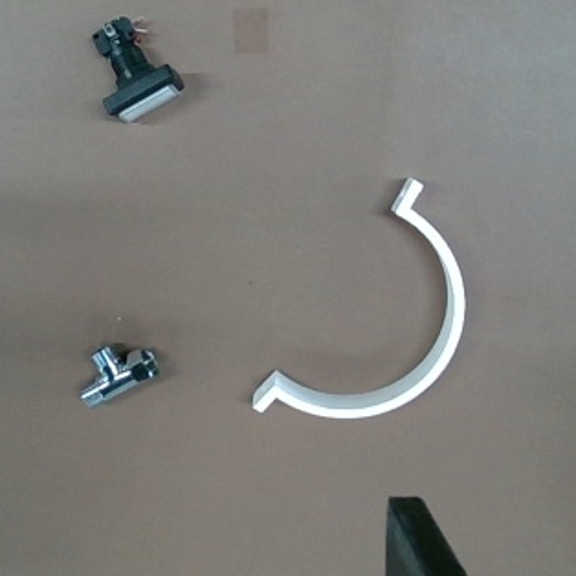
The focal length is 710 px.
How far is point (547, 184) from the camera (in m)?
0.479
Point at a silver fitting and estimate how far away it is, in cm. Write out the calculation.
Pixel: (120, 375)
Edges: (103, 345), (126, 391)
Apparent span = √((126 − 103)² + (391 − 345)²) = 51 px
Physical span ≈ 3.7 cm
Distance = focal length × physical span / apparent span = 710 × 3.7 / 51 = 51.5 cm
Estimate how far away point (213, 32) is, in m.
0.482
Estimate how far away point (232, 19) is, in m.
0.479
